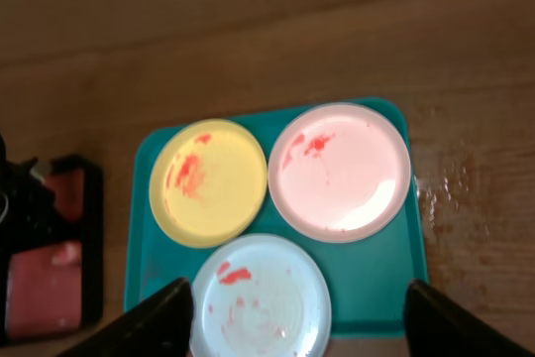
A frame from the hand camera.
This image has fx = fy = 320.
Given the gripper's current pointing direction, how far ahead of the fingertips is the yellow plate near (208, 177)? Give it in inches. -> 14.3in.
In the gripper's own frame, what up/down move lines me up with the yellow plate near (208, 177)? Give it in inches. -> 5.0in down.
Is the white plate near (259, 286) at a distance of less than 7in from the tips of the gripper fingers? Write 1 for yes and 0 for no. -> 0
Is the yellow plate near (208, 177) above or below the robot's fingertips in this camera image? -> Above.
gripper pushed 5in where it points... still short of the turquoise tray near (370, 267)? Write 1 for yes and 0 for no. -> 1
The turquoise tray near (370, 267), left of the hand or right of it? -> Right.
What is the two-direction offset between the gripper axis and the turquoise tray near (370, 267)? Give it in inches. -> 3.5in to the right, 7.8in down.
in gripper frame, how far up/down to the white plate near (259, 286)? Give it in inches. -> 9.1in down.
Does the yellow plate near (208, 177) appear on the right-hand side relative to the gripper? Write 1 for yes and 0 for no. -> 0
